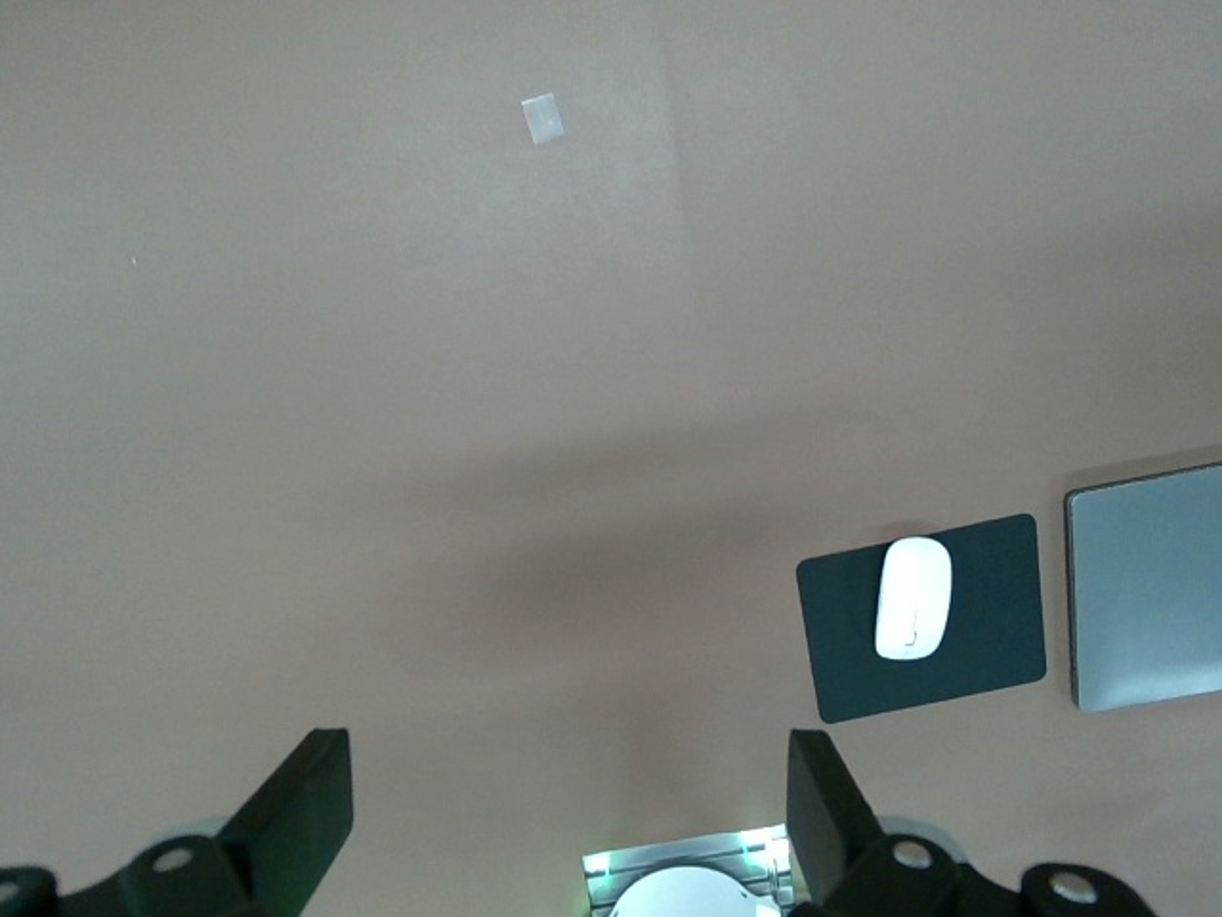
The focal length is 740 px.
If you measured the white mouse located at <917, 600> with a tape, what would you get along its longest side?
10.9 centimetres
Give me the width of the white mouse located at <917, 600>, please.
5.9 centimetres
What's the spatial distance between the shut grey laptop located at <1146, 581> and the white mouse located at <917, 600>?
20.4 centimetres
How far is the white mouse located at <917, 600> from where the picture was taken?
61.8 centimetres
